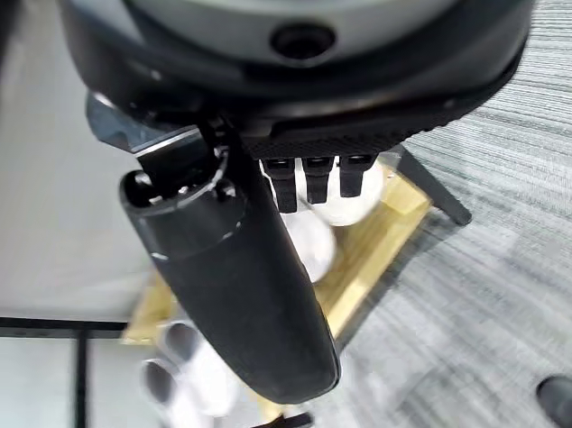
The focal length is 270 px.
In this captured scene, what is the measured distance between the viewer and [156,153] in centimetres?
5.5

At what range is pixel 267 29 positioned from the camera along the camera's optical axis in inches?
1.66

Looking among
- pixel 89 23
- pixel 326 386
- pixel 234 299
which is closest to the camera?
pixel 89 23

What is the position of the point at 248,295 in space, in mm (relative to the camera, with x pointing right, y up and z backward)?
(-9, -19, -64)

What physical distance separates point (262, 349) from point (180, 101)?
0.063 metres

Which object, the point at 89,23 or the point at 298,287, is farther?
the point at 298,287

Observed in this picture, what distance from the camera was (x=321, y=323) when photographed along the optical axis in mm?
83

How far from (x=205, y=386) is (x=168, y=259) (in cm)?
37.7

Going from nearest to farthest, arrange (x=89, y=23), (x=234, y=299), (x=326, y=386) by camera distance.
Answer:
(x=89, y=23) → (x=234, y=299) → (x=326, y=386)

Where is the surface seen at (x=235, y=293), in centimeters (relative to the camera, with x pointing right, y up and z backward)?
(-1.2, -1.8, -6.3)

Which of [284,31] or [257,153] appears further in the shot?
[257,153]

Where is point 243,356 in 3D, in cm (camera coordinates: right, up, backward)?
(-1.2, -3.9, -7.4)

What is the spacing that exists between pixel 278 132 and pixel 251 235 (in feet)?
0.075

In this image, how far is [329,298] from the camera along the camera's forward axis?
52.6 cm

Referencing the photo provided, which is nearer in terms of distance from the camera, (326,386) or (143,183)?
(143,183)

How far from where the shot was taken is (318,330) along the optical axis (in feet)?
0.262

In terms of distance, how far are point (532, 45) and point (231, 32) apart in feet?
2.400

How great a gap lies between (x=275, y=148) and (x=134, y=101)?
3.0 centimetres

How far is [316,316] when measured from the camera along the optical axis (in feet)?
0.261

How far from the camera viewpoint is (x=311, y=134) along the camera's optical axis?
0.198 feet

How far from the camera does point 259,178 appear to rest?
2.55 inches

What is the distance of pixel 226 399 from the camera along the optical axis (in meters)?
0.334

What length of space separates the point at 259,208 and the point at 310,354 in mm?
47
